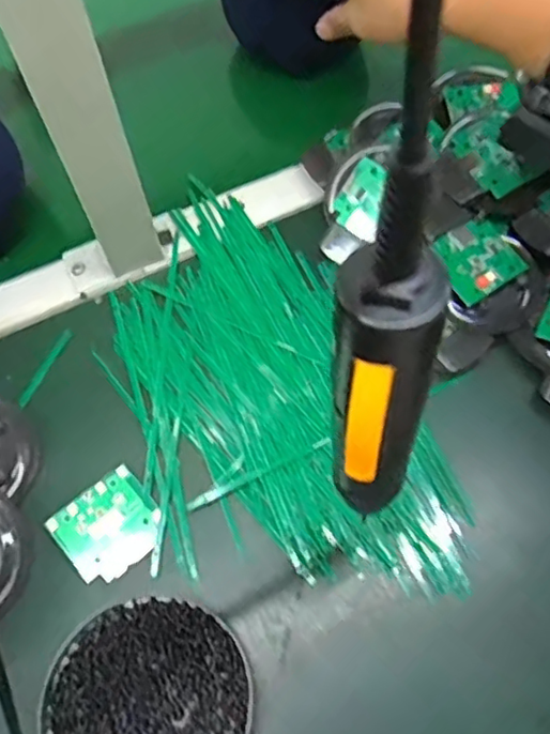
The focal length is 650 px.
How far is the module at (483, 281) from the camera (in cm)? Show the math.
Opposite edges: (489, 219), (490, 333)
Real size ≈ 8.1 cm
Size in pixels = √((490 − 489)² + (333 − 219)²) = 114 px
Distance = focal length × real size / size in pixels = 650 × 8.1 / 114 = 46.2 cm
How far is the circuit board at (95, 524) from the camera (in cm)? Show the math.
Opposite edges: (66, 557), (149, 497)
Real size ≈ 6.4 cm
Size in pixels = √((149 − 66)² + (557 − 497)²) = 102 px
Distance = focal length × real size / size in pixels = 650 × 6.4 / 102 = 40.8 cm
